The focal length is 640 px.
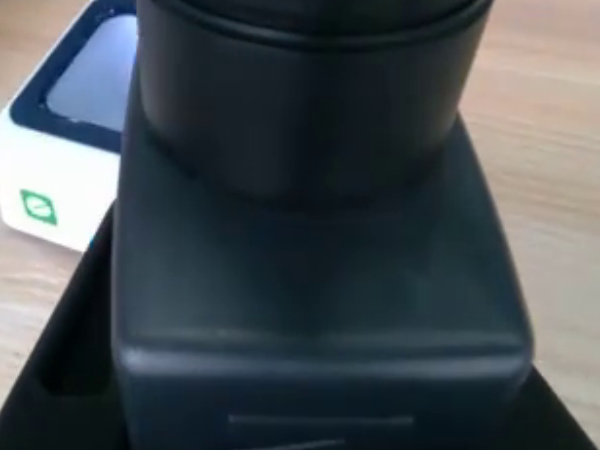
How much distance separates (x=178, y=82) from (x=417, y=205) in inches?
1.15

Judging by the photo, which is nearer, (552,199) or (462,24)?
(462,24)

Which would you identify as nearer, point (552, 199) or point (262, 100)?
point (262, 100)

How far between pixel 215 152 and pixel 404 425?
0.035m

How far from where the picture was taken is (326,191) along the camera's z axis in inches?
2.68

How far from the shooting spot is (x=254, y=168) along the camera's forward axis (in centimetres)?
6.6

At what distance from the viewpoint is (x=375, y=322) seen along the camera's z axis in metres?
0.064

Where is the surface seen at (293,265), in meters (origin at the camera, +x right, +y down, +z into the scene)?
(-0.001, 0.004, 0.066)

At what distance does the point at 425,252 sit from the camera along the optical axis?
0.069 metres

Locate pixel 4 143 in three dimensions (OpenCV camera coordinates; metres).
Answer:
(-0.112, -0.031, 0.230)

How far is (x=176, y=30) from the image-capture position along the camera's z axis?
6.0cm

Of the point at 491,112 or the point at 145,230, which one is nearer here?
the point at 145,230

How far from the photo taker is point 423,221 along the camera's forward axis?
71 mm

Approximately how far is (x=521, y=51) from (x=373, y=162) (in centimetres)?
34.4

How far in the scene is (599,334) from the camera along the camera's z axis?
10.21 inches

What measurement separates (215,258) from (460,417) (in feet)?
0.099

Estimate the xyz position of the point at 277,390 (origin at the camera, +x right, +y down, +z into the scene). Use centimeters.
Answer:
(-0.2, 1.6, 6.2)

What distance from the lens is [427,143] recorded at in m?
0.071

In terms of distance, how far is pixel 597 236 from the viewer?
29.2cm

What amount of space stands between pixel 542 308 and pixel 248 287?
0.226 m
